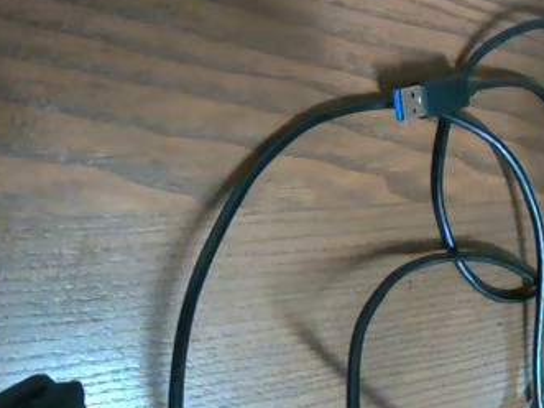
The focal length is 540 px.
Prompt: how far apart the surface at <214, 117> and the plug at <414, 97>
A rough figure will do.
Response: 8 cm

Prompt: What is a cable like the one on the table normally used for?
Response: It is used to connect electronic devices for transferring data or power.

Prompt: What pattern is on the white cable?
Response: The cable is plain black, not white.

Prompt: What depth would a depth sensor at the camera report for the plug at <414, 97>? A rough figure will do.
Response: 22 cm

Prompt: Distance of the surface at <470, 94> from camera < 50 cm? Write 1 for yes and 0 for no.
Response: 1

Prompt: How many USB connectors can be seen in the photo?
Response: There is one USB connector.

